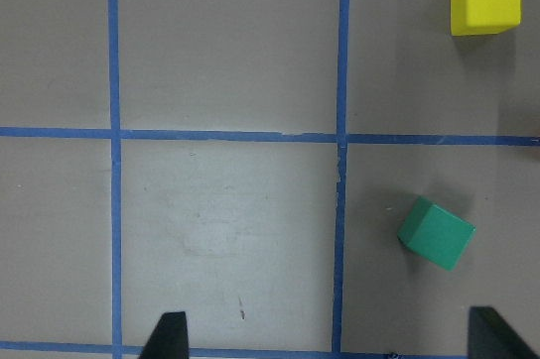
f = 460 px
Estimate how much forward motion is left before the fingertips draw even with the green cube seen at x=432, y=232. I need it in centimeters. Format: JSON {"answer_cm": 27.3}
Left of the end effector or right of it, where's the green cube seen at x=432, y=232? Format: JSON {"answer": "right"}
